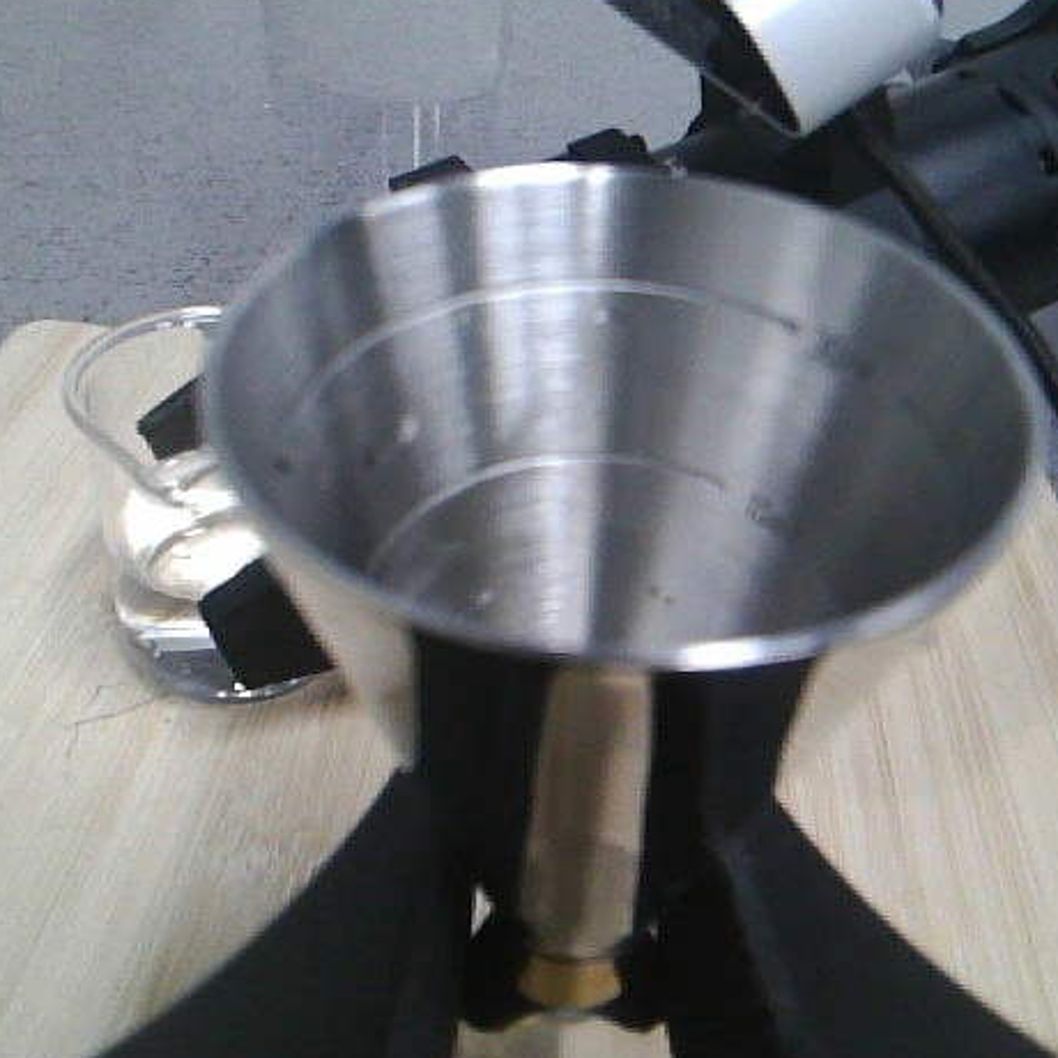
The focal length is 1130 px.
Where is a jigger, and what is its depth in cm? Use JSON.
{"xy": [589, 449], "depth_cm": 11.2}
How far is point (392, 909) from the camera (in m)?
0.077
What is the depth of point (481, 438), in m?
0.108
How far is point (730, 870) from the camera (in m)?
0.083
